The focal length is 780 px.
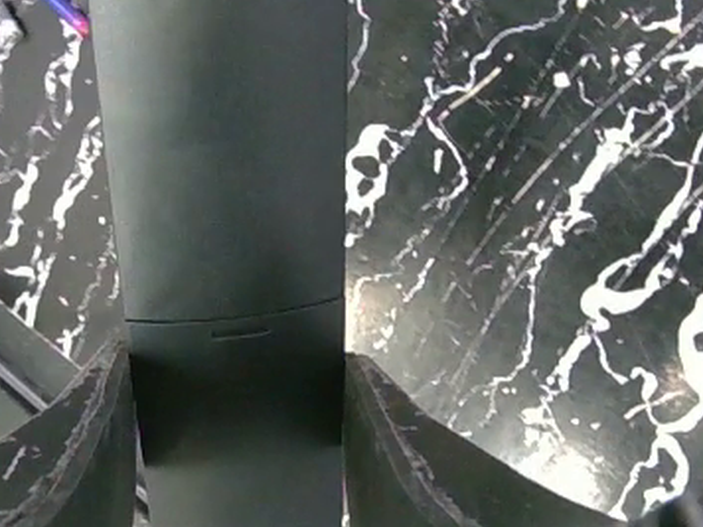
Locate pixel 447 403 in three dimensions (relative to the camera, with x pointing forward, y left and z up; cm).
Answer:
(36.8, -4.4, -6.6)

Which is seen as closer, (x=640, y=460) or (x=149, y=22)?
(x=149, y=22)

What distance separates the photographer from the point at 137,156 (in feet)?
0.368

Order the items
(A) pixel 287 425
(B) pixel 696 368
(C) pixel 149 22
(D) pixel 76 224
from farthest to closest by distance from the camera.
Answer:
(D) pixel 76 224 > (B) pixel 696 368 > (A) pixel 287 425 > (C) pixel 149 22

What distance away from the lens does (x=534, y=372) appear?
0.357 m

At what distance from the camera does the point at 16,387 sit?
45.7 cm

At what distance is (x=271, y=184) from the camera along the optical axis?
0.118 m

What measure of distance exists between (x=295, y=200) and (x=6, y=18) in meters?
0.435

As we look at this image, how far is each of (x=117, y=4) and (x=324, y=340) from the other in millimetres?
62

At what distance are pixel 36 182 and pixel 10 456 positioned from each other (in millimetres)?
407

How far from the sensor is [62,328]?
1.458 ft

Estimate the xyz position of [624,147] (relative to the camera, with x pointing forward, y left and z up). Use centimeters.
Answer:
(35.2, -11.8, 5.1)

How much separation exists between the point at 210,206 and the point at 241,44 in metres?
0.024

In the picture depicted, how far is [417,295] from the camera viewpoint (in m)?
0.376

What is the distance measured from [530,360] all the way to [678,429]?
0.065m

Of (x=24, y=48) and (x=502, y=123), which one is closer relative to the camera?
(x=502, y=123)

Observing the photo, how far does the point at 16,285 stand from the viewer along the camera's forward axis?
1.505 ft

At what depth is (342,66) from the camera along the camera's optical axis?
11.7 centimetres

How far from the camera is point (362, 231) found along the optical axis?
0.388m

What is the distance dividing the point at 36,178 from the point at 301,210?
0.388 m

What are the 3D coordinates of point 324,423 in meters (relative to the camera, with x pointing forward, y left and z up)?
(0.137, 0.005, -0.028)

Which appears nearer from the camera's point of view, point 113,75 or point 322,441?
point 113,75

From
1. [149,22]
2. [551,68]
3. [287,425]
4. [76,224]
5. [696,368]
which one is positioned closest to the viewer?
[149,22]
